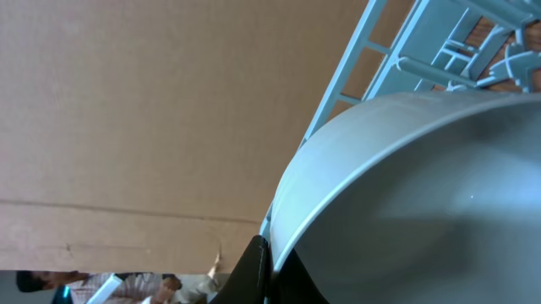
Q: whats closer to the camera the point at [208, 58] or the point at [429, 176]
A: point at [429, 176]
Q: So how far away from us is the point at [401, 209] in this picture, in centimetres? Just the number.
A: 13.3
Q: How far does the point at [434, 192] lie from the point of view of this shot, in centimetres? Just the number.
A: 13.0
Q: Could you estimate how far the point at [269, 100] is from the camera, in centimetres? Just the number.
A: 36.1
